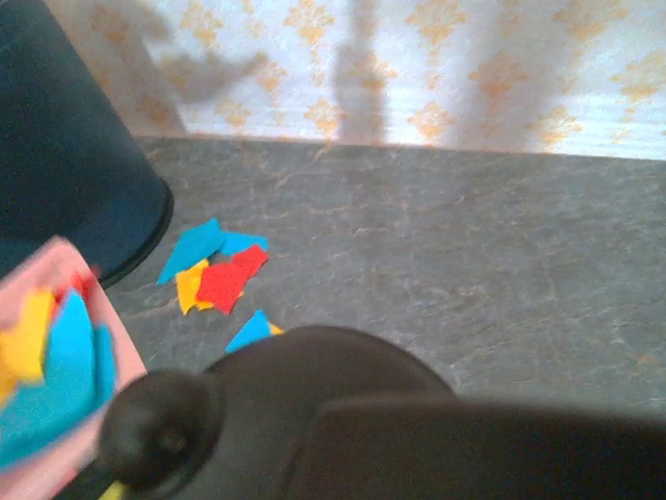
Range to the spot at (415, 224)? Roughly is fine.
Answer:
46 cm
Which of these two is further from the camera: the spot at (285, 132), the spot at (399, 54)?
Answer:
the spot at (285, 132)
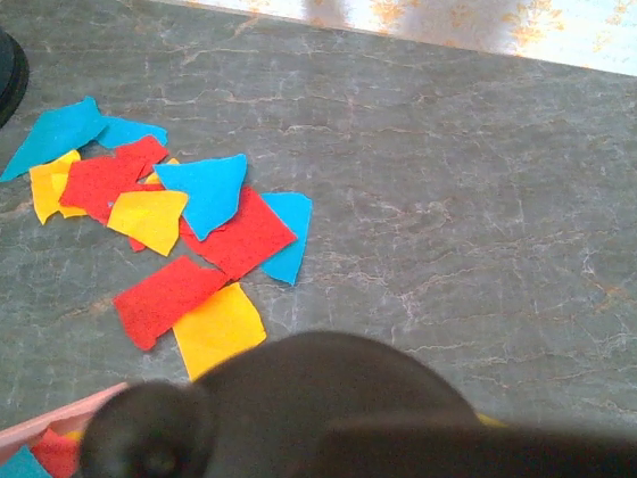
Range to the spot at (520, 297)? Roughly is fine.
Answer:
31 cm
Which of these two is further from the camera: the spot at (477, 184), the spot at (157, 321)?
Answer:
the spot at (477, 184)
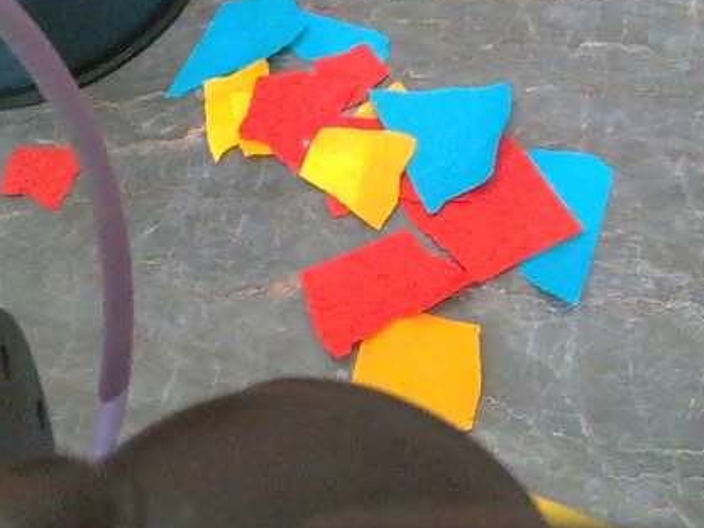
Range to the spot at (454, 112)? Roughly is fine.
Answer:
34 cm
